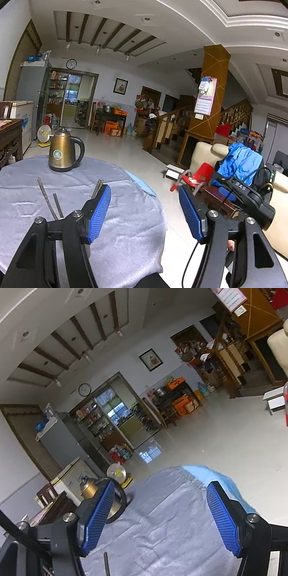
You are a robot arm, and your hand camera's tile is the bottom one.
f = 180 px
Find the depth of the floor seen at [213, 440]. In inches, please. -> approximately 86 inches
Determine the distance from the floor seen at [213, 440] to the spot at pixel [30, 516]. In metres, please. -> approximately 2.58 metres
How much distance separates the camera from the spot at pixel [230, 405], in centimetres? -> approximately 280 centimetres
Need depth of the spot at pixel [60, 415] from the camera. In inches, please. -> approximately 124 inches
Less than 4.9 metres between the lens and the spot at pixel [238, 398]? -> yep
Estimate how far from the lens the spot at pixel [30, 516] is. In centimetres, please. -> approximately 168 centimetres
